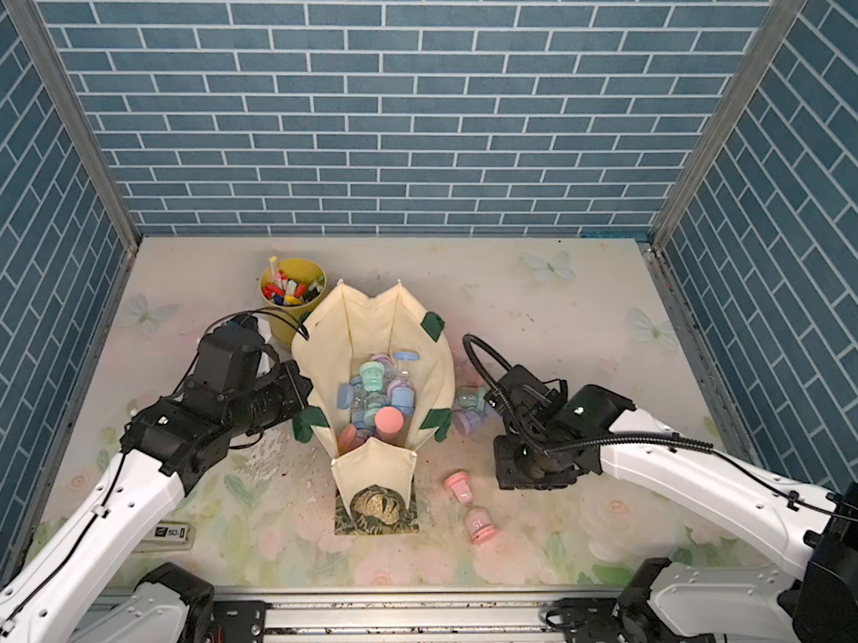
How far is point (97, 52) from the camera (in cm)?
93.8
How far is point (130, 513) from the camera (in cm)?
47.3
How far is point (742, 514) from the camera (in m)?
0.465
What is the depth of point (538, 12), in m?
0.891
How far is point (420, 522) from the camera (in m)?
0.848
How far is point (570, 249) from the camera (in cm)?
122.3
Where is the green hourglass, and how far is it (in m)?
(372, 372), 0.928 m
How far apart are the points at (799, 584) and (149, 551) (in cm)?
78.3
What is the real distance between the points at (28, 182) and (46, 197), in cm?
5.0
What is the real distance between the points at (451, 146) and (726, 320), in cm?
61.9
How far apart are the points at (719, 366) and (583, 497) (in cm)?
43.3
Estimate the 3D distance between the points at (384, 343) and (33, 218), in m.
0.627
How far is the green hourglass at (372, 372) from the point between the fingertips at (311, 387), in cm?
17.1
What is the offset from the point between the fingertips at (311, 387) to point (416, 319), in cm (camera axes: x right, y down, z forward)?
15.4, -9.0, 8.1
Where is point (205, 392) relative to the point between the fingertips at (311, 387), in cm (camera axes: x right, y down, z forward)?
-8.6, -3.2, -20.6
